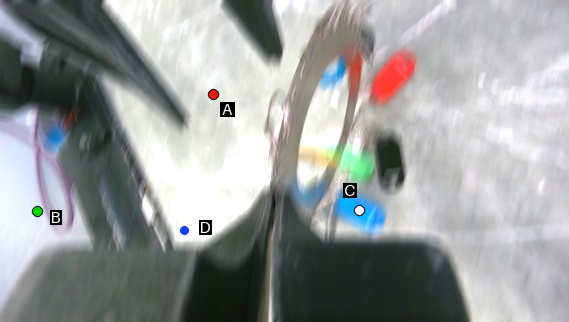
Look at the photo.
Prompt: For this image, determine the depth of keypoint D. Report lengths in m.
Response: 0.349 m

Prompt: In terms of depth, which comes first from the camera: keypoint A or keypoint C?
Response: Keypoint C

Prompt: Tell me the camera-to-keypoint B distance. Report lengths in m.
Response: 0.465 m

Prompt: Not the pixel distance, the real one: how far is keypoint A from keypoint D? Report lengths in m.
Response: 0.165 m

